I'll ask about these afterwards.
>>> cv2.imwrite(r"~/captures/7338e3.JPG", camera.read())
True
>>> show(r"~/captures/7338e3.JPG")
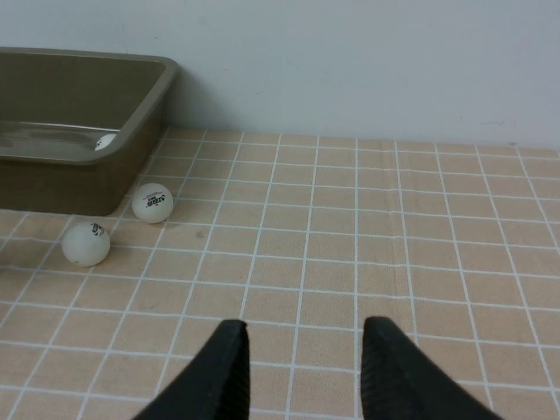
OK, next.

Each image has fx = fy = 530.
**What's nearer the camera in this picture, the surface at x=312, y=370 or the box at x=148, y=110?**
Should be the surface at x=312, y=370.

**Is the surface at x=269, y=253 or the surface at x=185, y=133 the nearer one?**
It's the surface at x=269, y=253.

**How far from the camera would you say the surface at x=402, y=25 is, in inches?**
22.5 inches, roughly.

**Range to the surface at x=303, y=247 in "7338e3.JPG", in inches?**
Roughly 19.9 inches.

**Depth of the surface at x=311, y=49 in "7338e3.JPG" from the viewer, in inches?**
23.6 inches or so.

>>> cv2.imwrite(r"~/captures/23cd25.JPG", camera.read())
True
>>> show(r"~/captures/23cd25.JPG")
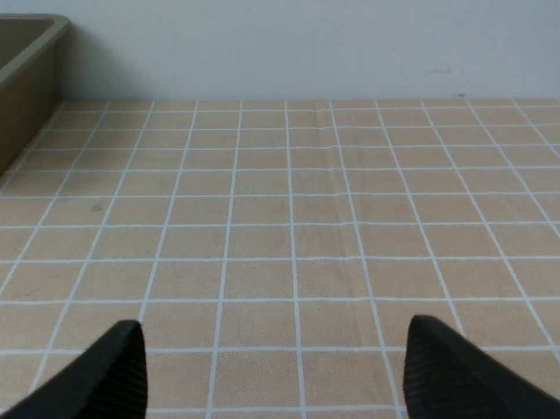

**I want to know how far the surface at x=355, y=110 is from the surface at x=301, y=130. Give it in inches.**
Roughly 3.0 inches.

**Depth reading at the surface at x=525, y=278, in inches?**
The depth is 13.9 inches.

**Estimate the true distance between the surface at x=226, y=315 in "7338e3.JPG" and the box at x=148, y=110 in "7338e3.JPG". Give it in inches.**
Roughly 8.9 inches in a straight line.

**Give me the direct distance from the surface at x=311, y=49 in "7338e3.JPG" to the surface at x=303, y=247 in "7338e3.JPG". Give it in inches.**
Just about 9.4 inches.

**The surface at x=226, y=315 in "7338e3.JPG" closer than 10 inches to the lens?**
no

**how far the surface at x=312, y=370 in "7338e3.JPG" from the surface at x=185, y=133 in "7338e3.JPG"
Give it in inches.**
Looks like 14.9 inches.

